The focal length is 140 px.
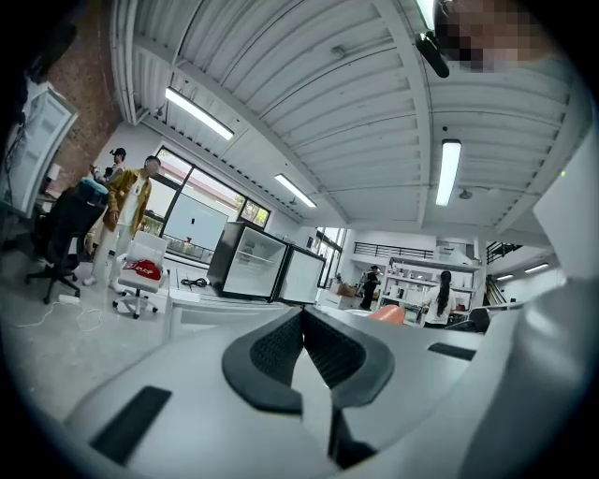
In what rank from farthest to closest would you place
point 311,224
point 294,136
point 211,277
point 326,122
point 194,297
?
point 311,224
point 294,136
point 326,122
point 211,277
point 194,297

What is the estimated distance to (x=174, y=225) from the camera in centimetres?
205.1

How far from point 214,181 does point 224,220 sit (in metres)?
1.041

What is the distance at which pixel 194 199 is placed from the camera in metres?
2.268

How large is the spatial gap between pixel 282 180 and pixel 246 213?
5.423 ft

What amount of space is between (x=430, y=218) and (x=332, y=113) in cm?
280.3

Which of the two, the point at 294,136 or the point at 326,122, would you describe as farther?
the point at 294,136

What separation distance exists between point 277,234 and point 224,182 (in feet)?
6.225

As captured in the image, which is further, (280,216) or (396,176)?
(280,216)

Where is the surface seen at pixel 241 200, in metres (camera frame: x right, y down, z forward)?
(-1.493, -0.982, 3.418)

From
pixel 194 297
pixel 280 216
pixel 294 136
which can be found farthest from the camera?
pixel 280 216

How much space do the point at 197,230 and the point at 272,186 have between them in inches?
76.36

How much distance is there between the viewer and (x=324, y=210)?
3.682 metres

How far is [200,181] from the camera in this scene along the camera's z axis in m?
2.669

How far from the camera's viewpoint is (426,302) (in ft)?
5.753

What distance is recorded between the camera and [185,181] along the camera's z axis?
2429 millimetres

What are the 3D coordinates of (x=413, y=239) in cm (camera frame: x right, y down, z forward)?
(425.5, 1.1, 448.9)

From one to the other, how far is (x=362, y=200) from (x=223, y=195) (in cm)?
317.3

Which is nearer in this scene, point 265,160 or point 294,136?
point 294,136

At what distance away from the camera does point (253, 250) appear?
1024mm

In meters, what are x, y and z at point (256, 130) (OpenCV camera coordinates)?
(-0.548, -1.381, 1.499)

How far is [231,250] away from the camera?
0.732 m

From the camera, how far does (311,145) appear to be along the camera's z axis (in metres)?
1.782
